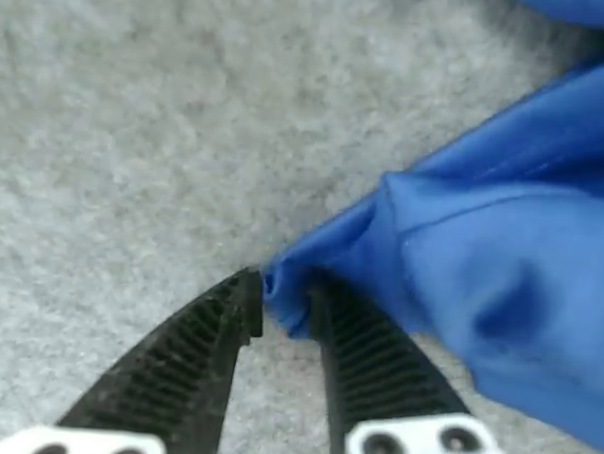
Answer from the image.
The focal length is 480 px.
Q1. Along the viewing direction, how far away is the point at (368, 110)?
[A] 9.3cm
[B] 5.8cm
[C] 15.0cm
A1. [A] 9.3cm

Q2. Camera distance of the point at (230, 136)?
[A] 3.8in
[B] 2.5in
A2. [A] 3.8in

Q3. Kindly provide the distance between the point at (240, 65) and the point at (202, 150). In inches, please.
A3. 0.7in

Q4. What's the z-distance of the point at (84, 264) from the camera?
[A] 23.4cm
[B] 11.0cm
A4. [B] 11.0cm

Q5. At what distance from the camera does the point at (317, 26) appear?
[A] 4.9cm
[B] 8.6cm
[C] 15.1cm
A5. [B] 8.6cm

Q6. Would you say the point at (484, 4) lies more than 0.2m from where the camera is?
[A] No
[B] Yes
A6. [A] No

